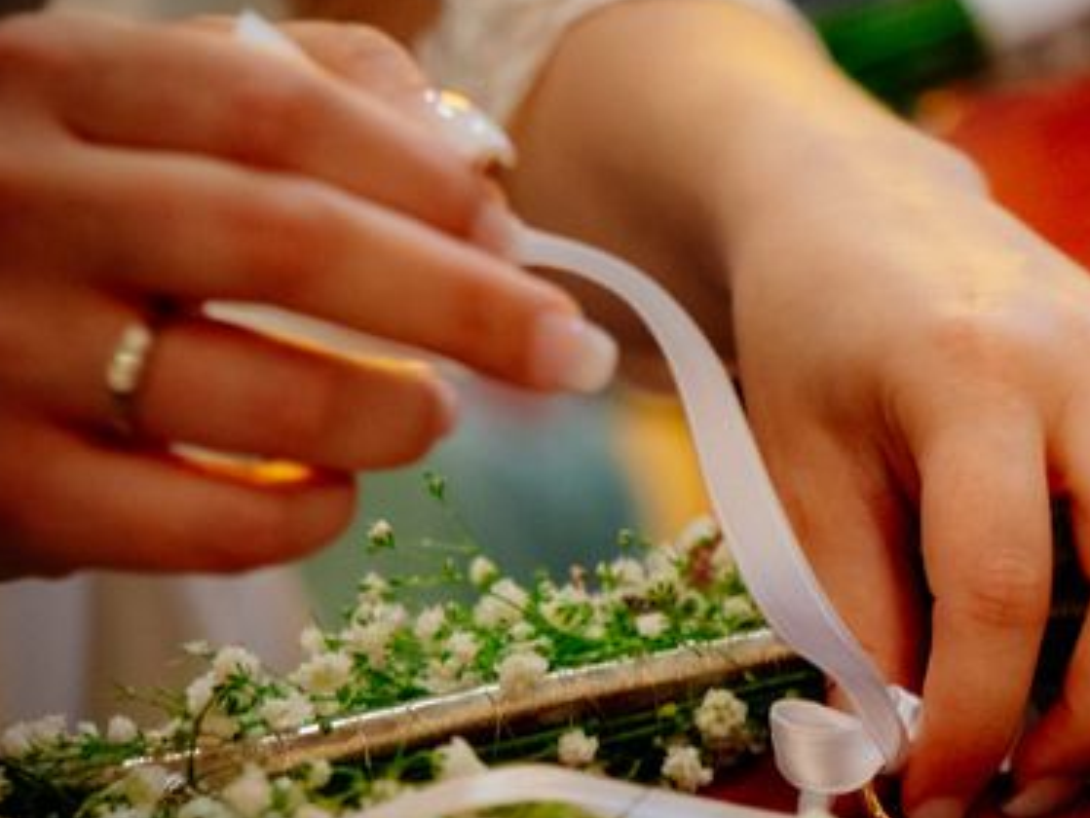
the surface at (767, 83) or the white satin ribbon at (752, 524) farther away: surface at (767, 83)
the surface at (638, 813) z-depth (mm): 398
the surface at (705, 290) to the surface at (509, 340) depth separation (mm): 159
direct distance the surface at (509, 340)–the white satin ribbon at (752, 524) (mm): 76
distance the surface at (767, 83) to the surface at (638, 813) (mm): 208
